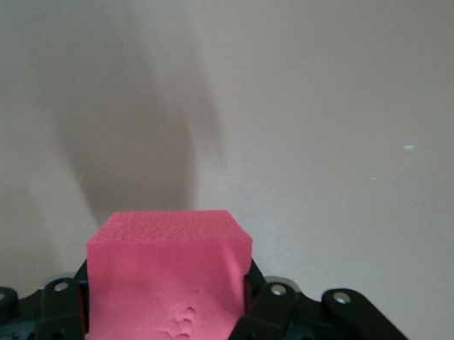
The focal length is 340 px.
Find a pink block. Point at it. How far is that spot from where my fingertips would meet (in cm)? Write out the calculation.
Where the fingertips would meet: pixel (172, 268), depth ≈ 16.4 cm
Pink block: pixel (166, 271), depth ≈ 12.4 cm
Forward = object depth − fingertip depth = 12.4 − 16.4 = -4.0 cm
Right of the fingertips ≈ 0.1 cm
Down from the fingertips ≈ -1.4 cm
Distance = √(forward² + right² + down²) = √((-4.0)² + 0.1² + (-1.4)²) = 4.2 cm
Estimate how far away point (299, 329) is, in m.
0.104
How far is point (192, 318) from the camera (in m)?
0.126
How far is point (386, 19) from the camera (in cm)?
21.8
